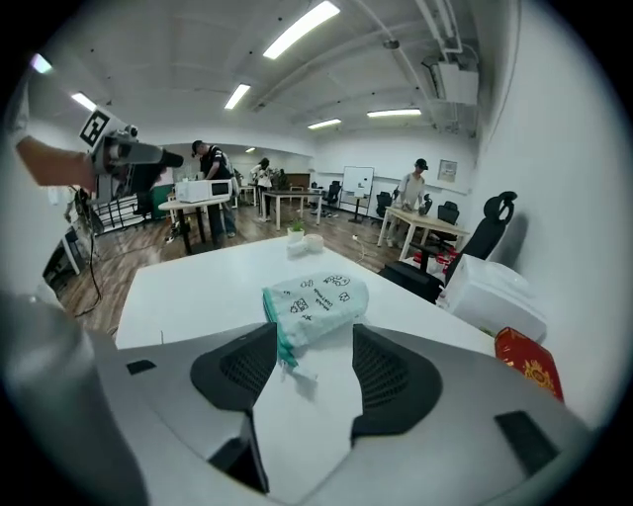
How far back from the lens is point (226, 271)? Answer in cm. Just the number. 35.9
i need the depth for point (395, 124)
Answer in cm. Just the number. 334.6
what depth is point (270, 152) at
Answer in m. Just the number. 5.833
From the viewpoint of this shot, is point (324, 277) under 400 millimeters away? Yep
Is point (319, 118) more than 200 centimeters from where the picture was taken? Yep
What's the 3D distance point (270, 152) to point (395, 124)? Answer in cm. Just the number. 504.9
